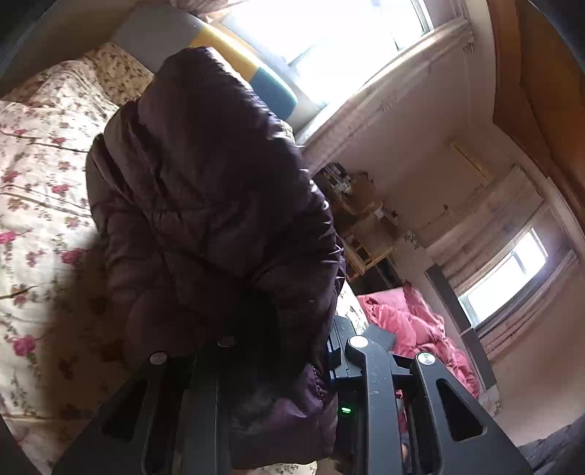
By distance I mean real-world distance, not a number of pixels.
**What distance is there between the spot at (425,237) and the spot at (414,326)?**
~1.75m

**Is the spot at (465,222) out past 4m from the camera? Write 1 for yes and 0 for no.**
0

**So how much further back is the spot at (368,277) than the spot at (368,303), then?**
~1.36m

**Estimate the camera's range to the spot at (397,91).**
~1.26m

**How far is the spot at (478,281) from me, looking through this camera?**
~1.98m

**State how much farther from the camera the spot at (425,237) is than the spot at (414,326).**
~1.36m

